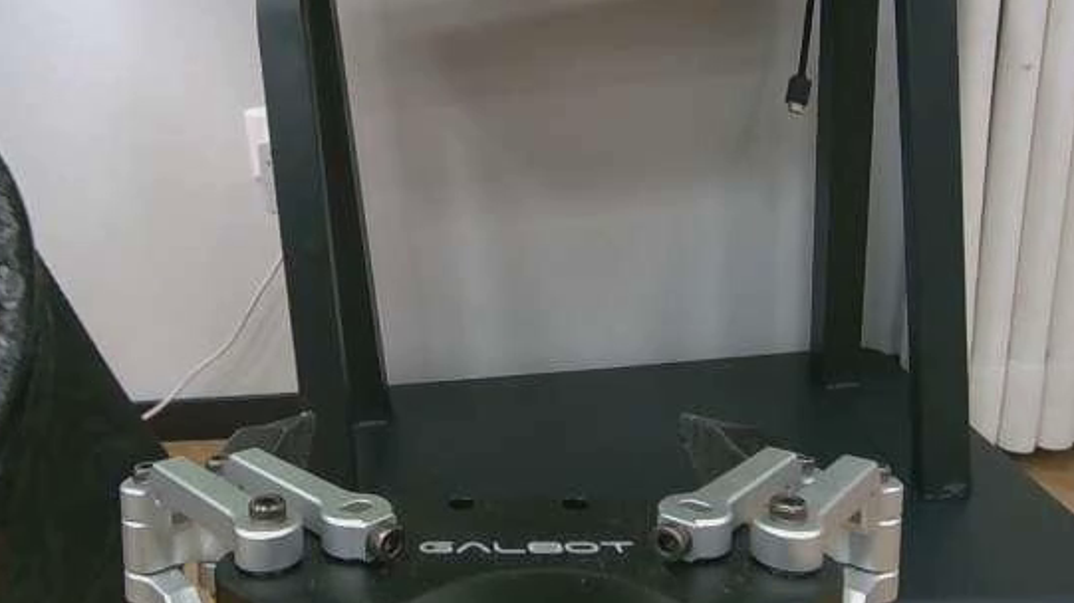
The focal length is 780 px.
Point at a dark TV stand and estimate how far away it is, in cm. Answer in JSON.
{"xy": [1001, 568], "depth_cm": 58.3}
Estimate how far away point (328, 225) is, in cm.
65.6
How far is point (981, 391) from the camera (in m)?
0.800
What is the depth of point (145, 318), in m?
1.019
